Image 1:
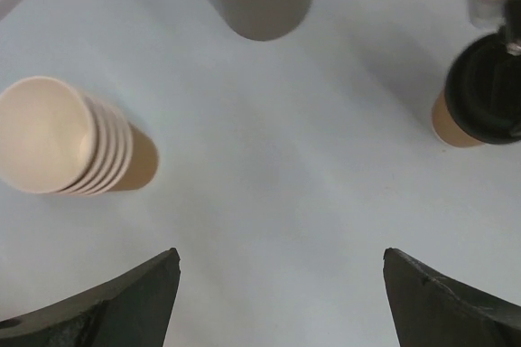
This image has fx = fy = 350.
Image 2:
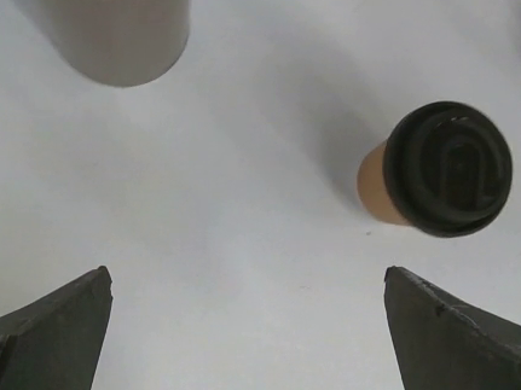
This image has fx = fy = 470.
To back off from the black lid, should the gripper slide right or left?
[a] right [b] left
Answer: [b] left
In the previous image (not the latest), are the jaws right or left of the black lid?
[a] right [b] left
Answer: [b] left
